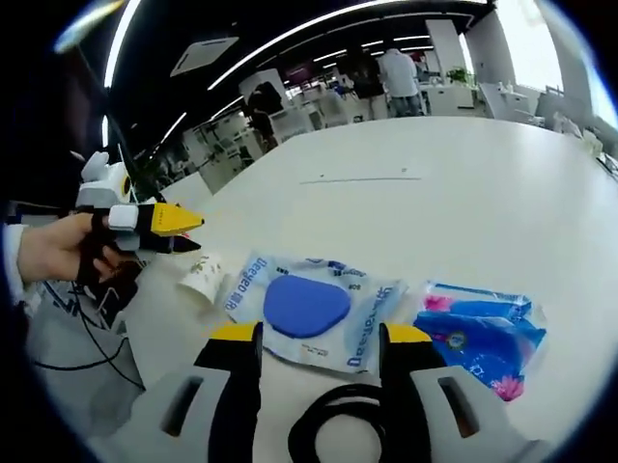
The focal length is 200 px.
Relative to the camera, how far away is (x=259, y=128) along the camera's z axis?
3.111 m

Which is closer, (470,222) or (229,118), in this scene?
(470,222)

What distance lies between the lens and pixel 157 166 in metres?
4.175

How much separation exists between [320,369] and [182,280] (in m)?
0.219

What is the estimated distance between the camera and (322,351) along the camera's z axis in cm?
16.6

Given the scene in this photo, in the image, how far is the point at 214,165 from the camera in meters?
4.550

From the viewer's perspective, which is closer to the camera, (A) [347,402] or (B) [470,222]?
(A) [347,402]

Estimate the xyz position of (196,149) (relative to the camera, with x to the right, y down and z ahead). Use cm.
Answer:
(-336.0, -237.2, 453.6)

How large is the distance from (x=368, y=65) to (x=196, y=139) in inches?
187.89

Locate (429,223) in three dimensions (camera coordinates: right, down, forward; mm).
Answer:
(154, -16, 253)

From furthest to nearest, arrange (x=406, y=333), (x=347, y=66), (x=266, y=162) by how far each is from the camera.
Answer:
(x=347, y=66) > (x=266, y=162) > (x=406, y=333)

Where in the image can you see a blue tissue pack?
[480, 336]

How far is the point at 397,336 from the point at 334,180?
1.313ft

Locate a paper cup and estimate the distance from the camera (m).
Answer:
(203,275), 0.260 m

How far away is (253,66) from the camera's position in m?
3.749

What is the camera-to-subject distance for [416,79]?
5.787 ft

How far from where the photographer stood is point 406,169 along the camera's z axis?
38.6cm

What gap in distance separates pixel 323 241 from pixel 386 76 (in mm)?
2558

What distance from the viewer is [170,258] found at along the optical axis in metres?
0.459
